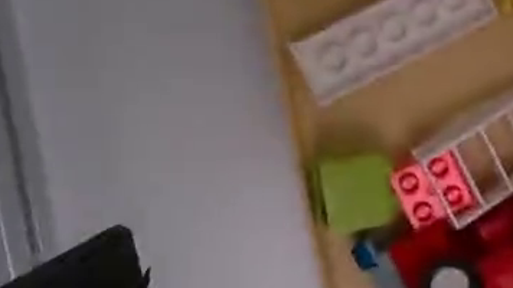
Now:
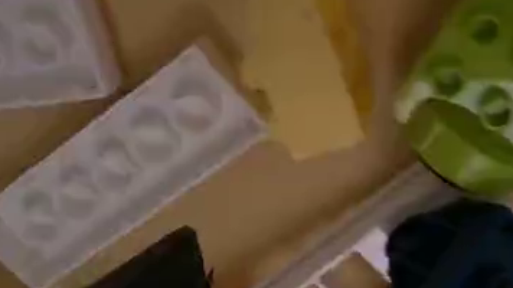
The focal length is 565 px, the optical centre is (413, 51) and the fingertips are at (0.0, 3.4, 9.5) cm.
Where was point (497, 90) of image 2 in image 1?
out of view
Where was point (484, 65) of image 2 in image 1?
out of view
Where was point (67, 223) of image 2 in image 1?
[354, 60]
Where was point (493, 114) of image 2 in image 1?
out of view
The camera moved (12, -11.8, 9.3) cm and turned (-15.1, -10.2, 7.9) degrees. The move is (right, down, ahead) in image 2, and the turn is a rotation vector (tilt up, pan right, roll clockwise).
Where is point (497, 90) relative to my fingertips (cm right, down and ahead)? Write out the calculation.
Match in image 1: out of view, so can't triangulate
Estimated depth ≈ 14.1 cm
Right of the camera = (x - centre x) · depth / focal length = (497 - 413) · 14.1 / 565 = 2.1 cm
Down from the camera = (y - centre y) · depth / focal length = (90 - 51) · 14.1 / 565 = 1.0 cm
From the fingertips = (right, down, depth) - fingertips = (2.1, 1.0, 14.1) - (0.0, 3.4, 9.5) = (2.1, -2.4, 4.6) cm
If I closed now, would that point be between the fingertips? no
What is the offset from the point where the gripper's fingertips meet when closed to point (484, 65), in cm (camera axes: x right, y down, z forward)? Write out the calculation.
Match in image 1: out of view, so can't triangulate
Estimated depth ≈ 14.1 cm
Right of the camera = (x - centre x) · depth / focal length = (484 - 413) · 14.1 / 565 = 1.8 cm
Down from the camera = (y - centre y) · depth / focal length = (65 - 51) · 14.1 / 565 = 0.3 cm
From the fingertips = (right, down, depth) - fingertips = (1.8, 0.3, 14.1) - (0.0, 3.4, 9.5) = (1.8, -3.1, 4.6) cm
If I closed now, would that point be between the fingertips? no
